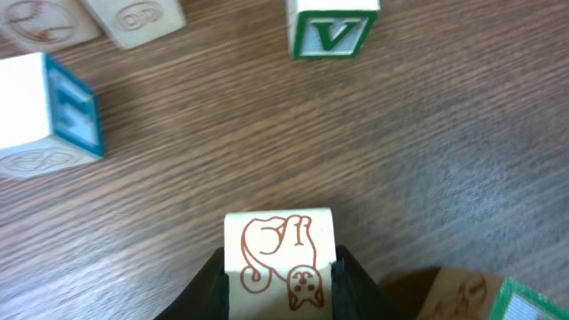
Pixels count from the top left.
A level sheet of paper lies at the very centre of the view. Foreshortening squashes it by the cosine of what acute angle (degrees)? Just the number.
15
